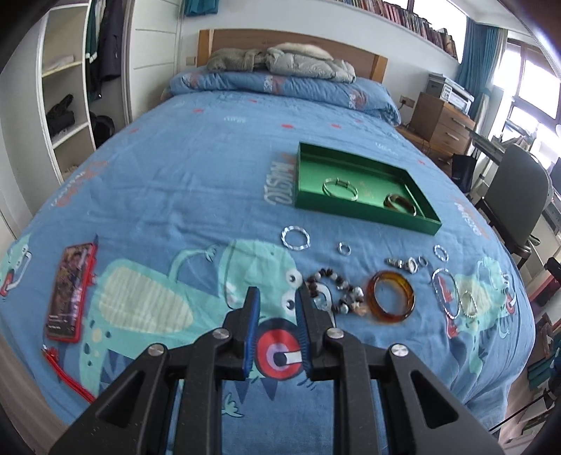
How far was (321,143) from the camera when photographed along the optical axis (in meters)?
0.582

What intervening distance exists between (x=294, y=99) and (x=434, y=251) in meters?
1.138

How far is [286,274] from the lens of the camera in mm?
264

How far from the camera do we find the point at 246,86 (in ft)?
3.506

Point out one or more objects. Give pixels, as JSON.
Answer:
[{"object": "red-cased phone", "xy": [72, 291]}, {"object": "beaded bracelet", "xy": [333, 291]}, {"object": "amber bangle", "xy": [391, 296]}]

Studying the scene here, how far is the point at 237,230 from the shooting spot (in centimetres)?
29.9

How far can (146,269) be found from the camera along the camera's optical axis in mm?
240

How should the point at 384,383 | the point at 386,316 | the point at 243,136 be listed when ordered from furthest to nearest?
1. the point at 243,136
2. the point at 386,316
3. the point at 384,383

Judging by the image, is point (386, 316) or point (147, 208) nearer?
point (386, 316)

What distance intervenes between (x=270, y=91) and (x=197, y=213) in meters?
1.144

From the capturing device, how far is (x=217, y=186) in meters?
0.362

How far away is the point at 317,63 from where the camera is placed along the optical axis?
1.011 metres

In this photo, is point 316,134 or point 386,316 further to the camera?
point 316,134

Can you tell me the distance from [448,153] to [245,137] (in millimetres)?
1946

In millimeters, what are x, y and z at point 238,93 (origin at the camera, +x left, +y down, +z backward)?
(229, -831, -1044)

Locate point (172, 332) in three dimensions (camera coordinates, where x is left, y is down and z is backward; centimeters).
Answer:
(11.4, 10.5, -19.7)

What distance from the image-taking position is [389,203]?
1.257ft

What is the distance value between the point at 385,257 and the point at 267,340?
0.697ft
